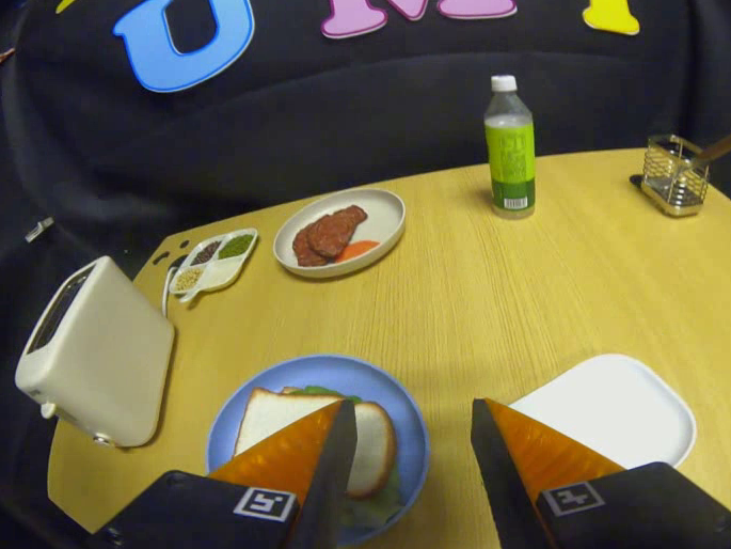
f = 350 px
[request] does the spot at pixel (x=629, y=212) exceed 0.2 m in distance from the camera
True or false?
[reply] true
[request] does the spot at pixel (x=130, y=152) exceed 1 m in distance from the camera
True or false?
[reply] false
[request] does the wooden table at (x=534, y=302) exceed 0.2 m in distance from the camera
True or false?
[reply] true
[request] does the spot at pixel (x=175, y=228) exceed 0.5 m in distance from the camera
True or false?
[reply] true
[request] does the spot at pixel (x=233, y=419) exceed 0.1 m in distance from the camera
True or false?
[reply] true
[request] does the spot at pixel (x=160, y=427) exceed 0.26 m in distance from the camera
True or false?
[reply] true
